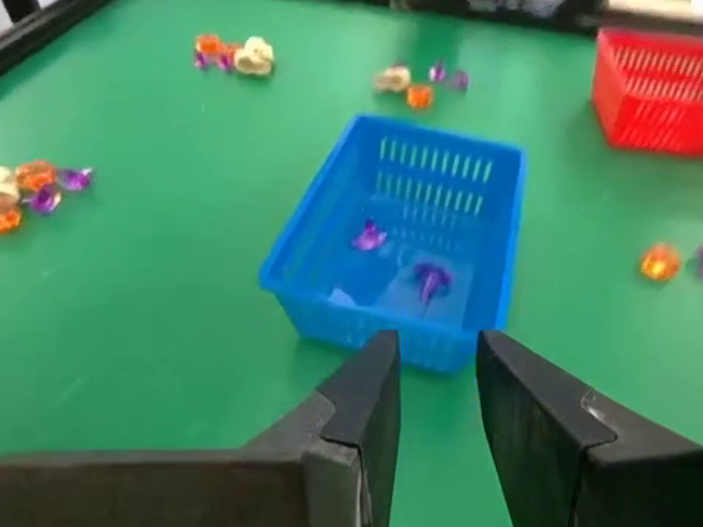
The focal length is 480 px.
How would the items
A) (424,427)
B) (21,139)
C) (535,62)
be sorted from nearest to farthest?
(424,427) < (21,139) < (535,62)

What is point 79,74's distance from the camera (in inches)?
17.73

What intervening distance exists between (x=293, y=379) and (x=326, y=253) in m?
0.075

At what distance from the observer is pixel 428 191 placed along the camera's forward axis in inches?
12.95

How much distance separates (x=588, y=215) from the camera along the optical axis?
0.344 m

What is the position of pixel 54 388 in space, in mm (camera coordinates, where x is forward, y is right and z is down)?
(238, -140, 59)

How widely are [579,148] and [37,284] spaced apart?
0.408 metres

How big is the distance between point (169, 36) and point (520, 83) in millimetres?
363

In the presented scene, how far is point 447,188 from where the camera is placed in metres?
0.323

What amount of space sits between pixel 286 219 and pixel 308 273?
0.270 ft

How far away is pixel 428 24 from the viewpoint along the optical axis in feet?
1.828

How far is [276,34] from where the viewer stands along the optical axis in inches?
20.52

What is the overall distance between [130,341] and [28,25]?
0.392m

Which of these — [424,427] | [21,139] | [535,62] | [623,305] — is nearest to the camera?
[424,427]

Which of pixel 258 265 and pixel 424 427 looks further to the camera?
pixel 258 265

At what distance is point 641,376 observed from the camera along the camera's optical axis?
25.2 centimetres

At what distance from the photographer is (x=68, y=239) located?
0.313 meters

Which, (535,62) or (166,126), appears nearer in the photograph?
(166,126)

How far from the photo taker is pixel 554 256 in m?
0.315

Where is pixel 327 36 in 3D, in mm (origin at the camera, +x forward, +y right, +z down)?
(524, -25, -246)

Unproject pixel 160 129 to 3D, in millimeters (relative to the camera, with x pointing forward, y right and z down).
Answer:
(399, -152, -107)

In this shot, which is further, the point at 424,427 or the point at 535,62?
the point at 535,62

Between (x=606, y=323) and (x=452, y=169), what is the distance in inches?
5.39
